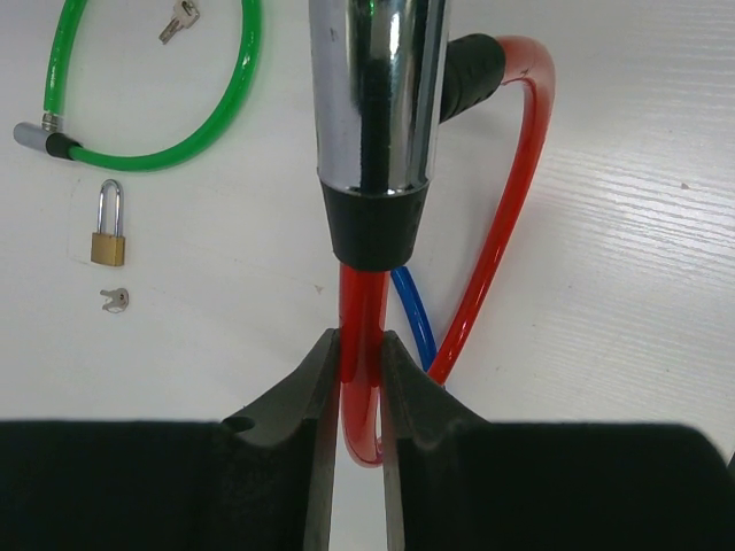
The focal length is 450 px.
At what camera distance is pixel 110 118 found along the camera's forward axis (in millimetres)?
374

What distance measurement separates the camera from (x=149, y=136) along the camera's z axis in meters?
0.361

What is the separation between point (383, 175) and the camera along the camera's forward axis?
83 mm

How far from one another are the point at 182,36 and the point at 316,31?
33.0 cm

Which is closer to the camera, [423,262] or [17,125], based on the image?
[423,262]

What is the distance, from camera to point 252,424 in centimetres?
7.3

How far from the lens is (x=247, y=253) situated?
1.119 feet

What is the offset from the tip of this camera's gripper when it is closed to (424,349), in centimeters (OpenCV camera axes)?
(3.9, 2.5, 14.1)

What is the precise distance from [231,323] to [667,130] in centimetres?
31.6

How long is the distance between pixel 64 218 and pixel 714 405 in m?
0.518

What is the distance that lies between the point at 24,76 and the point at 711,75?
0.529 meters

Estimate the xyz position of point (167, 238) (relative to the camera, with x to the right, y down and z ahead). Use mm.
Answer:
(-169, -36, 368)

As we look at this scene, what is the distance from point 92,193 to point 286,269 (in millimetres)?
207

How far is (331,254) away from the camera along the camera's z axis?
0.316 metres

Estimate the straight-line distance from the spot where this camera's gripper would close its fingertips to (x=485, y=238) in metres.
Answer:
0.154

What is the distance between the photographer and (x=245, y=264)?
1.127 ft

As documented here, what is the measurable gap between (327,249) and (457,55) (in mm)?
229

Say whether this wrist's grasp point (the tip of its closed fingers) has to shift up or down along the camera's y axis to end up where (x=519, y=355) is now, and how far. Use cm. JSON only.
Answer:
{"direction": "down", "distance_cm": 2.7}

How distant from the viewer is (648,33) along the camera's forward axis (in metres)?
0.232

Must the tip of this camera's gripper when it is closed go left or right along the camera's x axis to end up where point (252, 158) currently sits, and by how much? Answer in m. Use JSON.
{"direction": "left", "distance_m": 0.084}

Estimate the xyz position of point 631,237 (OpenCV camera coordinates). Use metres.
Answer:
(0.146, -0.025, 0.248)

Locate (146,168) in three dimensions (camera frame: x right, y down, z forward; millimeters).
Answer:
(-181, -92, 358)

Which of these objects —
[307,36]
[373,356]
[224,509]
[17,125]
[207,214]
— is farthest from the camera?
[17,125]

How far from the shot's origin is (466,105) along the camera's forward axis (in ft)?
0.323

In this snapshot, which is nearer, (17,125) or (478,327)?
(478,327)

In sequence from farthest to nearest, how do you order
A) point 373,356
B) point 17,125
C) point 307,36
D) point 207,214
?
point 17,125, point 207,214, point 307,36, point 373,356

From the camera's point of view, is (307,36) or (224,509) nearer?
(224,509)
